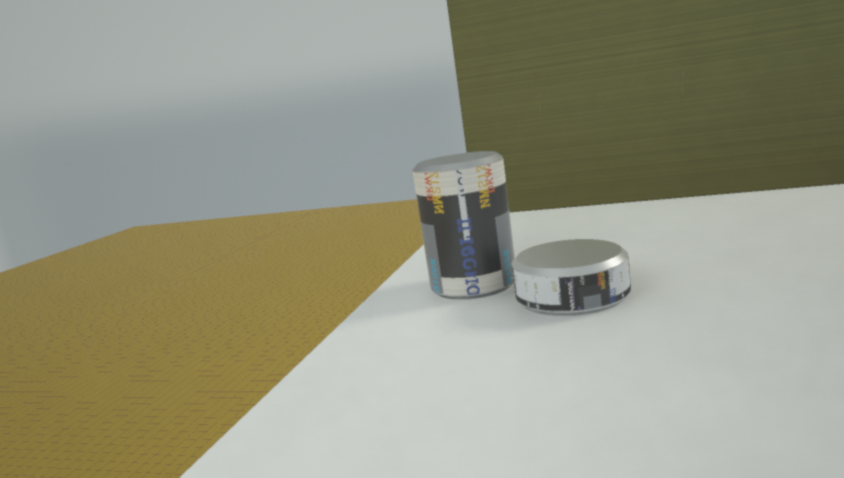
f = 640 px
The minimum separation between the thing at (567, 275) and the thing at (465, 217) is 1.4 centimeters.
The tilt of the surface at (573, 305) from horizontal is 90°.
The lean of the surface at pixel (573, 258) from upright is 90°.
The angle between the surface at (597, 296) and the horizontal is 90°.
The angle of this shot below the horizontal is 13°.
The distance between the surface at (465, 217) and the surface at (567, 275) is 9.7 centimeters.
